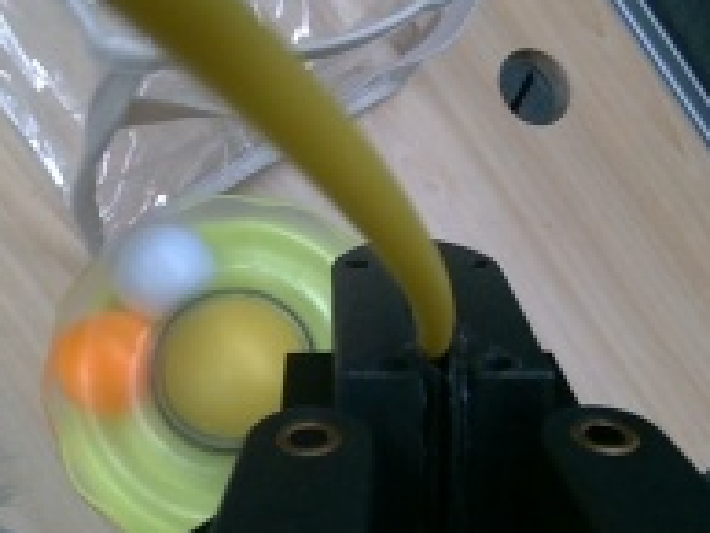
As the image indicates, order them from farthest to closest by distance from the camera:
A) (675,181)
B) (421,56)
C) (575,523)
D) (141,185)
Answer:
(675,181) → (421,56) → (141,185) → (575,523)

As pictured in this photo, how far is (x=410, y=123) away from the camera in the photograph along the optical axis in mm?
461

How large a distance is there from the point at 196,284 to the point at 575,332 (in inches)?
13.96

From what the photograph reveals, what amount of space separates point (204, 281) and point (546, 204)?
355 mm

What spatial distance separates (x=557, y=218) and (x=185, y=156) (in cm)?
22.2

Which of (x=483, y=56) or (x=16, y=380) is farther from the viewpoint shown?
(x=483, y=56)

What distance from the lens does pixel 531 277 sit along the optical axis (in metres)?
0.471

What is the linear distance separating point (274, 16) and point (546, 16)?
0.177 meters

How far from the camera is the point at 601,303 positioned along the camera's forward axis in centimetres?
48.2

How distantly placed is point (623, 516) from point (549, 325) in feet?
1.370

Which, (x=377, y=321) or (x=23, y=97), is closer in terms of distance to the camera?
(x=377, y=321)

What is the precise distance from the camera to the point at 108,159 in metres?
0.404

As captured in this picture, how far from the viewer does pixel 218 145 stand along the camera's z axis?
423mm

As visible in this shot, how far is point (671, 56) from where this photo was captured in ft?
4.455

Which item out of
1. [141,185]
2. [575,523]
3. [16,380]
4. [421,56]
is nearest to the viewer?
[575,523]

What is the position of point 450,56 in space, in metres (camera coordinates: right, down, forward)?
(0.057, -0.125, 0.476)

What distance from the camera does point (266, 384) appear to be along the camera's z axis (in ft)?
0.506

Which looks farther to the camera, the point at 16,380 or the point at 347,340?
the point at 16,380

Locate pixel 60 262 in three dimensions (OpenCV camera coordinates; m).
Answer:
(-0.144, -0.002, 0.390)

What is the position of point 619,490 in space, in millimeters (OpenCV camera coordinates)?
(21, 18, 66)

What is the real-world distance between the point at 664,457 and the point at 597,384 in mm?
423

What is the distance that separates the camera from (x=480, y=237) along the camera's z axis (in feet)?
1.523

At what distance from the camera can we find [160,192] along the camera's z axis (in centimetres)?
40.9
